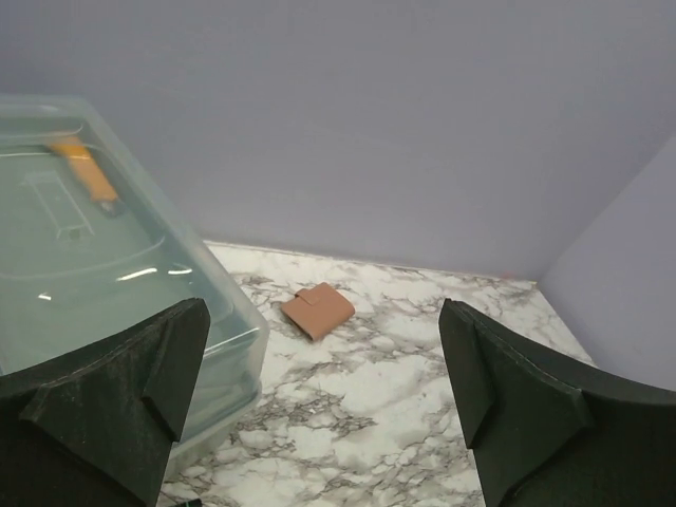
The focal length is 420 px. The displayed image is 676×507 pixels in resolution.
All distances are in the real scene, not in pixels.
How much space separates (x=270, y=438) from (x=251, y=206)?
36.2 cm

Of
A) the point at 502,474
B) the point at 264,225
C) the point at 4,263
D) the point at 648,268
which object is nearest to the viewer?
the point at 502,474

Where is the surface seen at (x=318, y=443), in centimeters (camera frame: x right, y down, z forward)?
(-2.9, 22.7, 50.9)

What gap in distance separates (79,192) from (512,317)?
31.46 inches

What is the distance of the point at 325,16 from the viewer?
504mm

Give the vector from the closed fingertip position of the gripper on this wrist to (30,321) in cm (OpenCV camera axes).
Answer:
(-20.1, 2.3, 12.4)

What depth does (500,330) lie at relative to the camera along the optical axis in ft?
0.36

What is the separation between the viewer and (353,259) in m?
0.82

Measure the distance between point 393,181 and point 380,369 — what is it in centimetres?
31.2

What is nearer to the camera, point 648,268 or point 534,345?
point 534,345

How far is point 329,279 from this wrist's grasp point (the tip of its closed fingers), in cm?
59.7

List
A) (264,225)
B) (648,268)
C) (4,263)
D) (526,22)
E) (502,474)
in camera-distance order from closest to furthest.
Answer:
(502,474)
(4,263)
(526,22)
(264,225)
(648,268)

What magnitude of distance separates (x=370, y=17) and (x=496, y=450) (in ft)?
1.78

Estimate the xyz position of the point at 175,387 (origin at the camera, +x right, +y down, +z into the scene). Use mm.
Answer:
(-50, 38, 123)

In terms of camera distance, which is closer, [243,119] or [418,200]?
[243,119]

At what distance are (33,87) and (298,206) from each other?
38.3 centimetres

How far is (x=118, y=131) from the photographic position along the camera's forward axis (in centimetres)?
55.0

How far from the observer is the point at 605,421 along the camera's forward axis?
6.1cm

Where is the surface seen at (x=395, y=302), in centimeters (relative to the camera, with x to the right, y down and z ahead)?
(9.9, 8.1, 76.4)

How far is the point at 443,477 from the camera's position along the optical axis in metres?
0.53

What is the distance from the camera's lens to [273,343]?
23.48 inches

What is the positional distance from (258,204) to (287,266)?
0.12m

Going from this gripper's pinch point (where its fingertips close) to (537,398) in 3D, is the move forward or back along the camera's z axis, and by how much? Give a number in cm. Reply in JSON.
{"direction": "back", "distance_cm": 6.8}

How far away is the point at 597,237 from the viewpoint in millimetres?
903

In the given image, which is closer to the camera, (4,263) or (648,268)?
(4,263)

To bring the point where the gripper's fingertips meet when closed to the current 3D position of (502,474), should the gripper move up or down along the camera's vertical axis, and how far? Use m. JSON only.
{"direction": "down", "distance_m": 0.033}

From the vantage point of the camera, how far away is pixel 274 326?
619 mm
